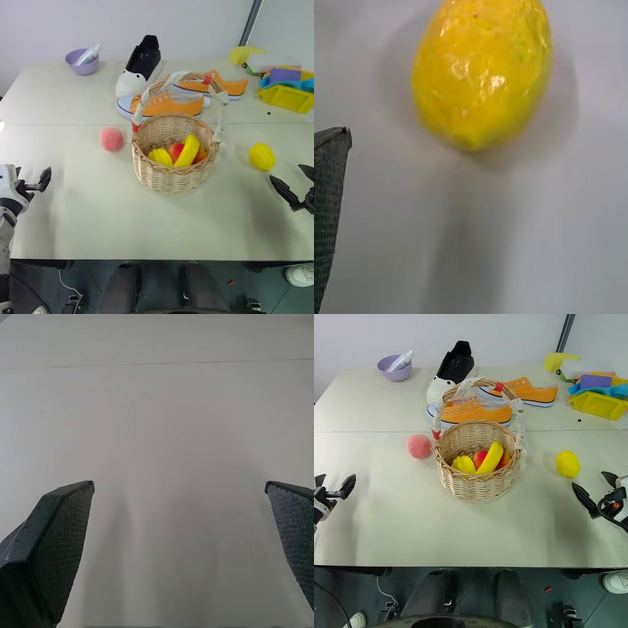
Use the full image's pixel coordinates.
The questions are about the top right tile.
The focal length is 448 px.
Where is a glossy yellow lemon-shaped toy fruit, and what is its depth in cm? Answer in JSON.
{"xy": [481, 62], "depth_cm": 14.2}
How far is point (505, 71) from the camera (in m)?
0.14
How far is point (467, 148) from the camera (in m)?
0.15
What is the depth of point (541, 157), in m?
0.17
